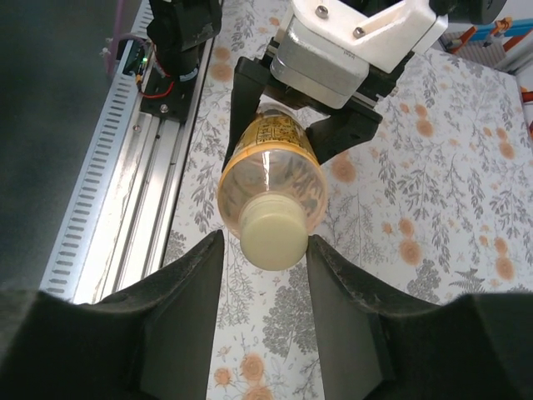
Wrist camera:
Seen from the camera, which direction should I sweep my arm to get from the rail at (125, 167) over to the pale yellow cap at (275, 237): right or left? Answer: right
If the camera panned left, would the rail at (125, 167)'s distance from the centre of the view grow? Answer: no
With a dark bar growing down from the image's top, would the pale yellow cap at (275, 237) stay uncovered longer than the rail at (125, 167)? Answer: yes
Someone says the rail at (125, 167) is nearer to the camera than the pale yellow cap at (275, 237). Are they right? Answer: no
Which of the pale yellow cap at (275, 237) or the rail at (125, 167) would a wiper moving downward from the image's top border reach sooner? Answer: the rail
